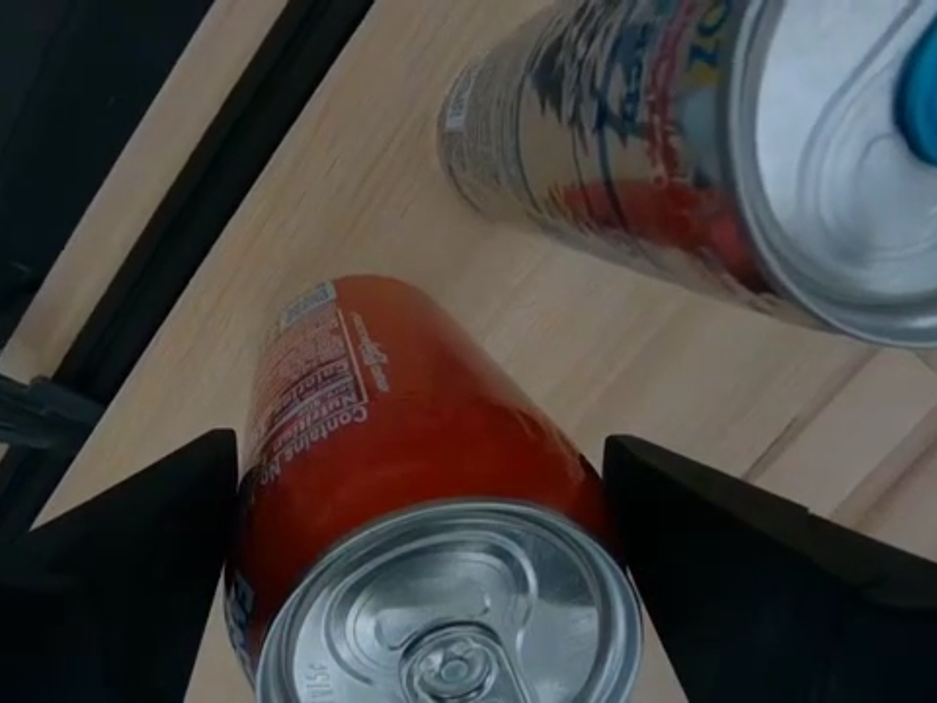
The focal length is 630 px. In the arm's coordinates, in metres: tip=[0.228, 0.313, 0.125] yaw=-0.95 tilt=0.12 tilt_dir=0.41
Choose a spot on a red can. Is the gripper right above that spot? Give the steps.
Red can: pixel (397, 430)
Going straight down, the gripper lands at: (439, 467)
Offset right in the image ≈ -0.008 m
Offset up in the image ≈ 0.014 m
Image right, in the arm's axes = (cos(yaw), sin(yaw)) = (cos(-0.95), sin(-0.95)) = (0.582, -0.813)
Image up, in the arm's axes = (-sin(yaw), cos(yaw)) = (0.813, 0.582)
Move = offset right × image right + offset up × image up = -0.008 × (0.582, -0.813) + 0.014 × (0.813, 0.582) = (0.007, 0.015) m
Target = tip + move = (0.228, 0.313) + (0.007, 0.015) = (0.235, 0.328) m
Distance to move = √(0.007² + 0.015²) = 0.017 m
Lined up (within 0.02 m)? 0.017 < 0.02, so yes
